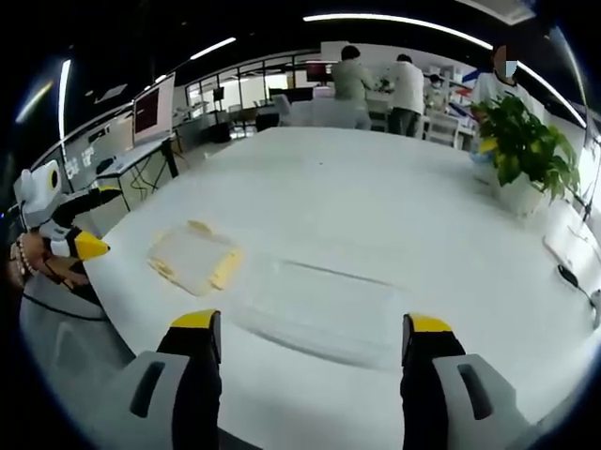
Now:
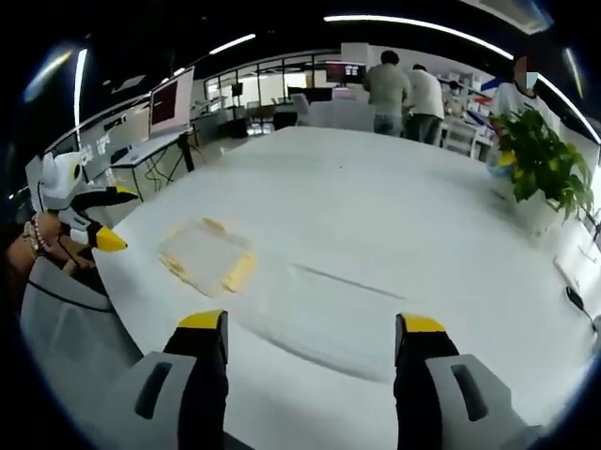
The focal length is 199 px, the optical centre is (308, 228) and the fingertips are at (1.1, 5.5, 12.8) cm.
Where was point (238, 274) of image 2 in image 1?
[224, 272]
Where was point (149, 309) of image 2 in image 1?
[141, 313]
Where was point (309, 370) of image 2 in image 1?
[303, 362]
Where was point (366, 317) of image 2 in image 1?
[355, 306]
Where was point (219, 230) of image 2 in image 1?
[205, 231]
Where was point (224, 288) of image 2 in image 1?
[212, 286]
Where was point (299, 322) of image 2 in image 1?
[288, 315]
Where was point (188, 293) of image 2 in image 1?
[177, 294]
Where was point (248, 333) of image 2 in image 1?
[238, 329]
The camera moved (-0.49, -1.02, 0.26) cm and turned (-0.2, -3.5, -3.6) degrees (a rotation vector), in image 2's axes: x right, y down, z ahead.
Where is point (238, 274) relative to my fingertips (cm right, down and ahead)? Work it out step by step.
In image 1: (224, 272)
Lens distortion: small
With the camera's turn undone = (224, 272) rotated by (0.2, 3.5, 3.6) degrees = (236, 265)
Disparity in y = 265 - 274 = -9 px, too small to triangulate
Estimated depth ≈ 25.3 cm
Right of the camera ≈ -9.5 cm
Down from the camera ≈ 6.2 cm
From the fingertips = (right, down, depth) - fingertips = (-9.5, 6.2, 25.3) - (1.1, 5.5, 12.8) = (-10.6, 0.7, 12.5) cm
Between the fingers? no
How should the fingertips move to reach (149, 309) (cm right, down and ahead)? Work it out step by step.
In image 1: (141, 313)
Lens distortion: too large to triangulate
Estimated depth ≈ 20.1 cm
Right of the camera ≈ -22.9 cm
Down from the camera ≈ 11.7 cm
From the fingertips = (right, down, depth) - fingertips = (-22.9, 11.7, 20.1) - (1.1, 5.5, 12.8) = (-24.0, 6.2, 7.3) cm
Between the fingers? no
